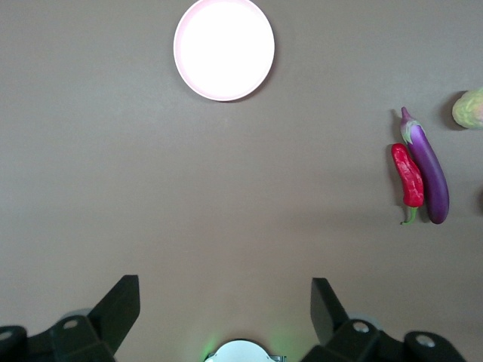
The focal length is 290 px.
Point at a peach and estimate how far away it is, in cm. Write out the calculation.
Pixel: (469, 108)
Edges: (467, 91), (467, 128)
Size in pixels = 128 - 91 = 37 px
Real size ≈ 6.9 cm
Depth = focal length * real size / size in pixels = 290 * 6.9 / 37 = 54.1 cm
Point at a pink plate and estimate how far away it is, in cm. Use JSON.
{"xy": [224, 49], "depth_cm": 58.3}
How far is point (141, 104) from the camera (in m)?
0.622
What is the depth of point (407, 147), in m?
0.600
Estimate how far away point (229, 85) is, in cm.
59.5
